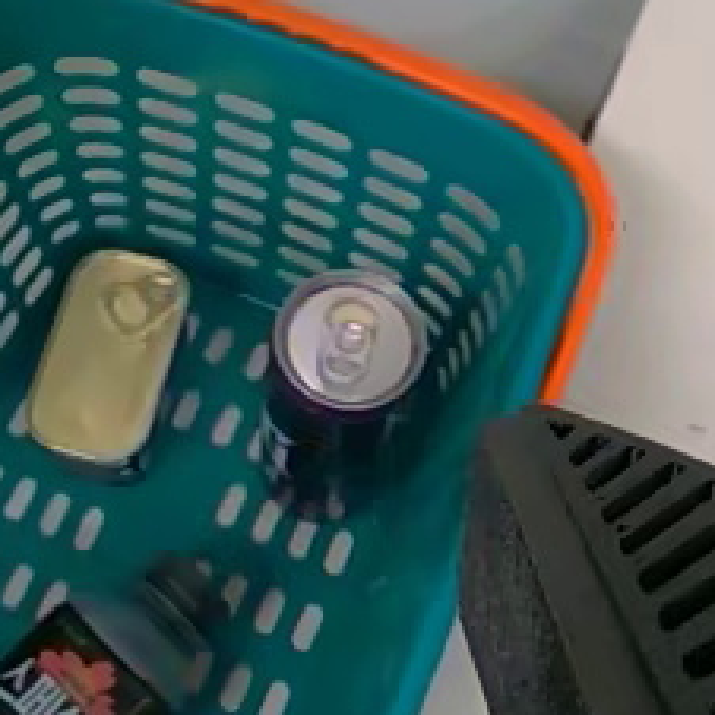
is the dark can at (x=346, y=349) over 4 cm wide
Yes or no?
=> Yes.
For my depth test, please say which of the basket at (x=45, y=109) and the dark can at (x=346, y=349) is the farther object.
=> basket
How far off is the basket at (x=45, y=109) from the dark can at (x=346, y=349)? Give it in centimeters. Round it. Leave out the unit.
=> 18
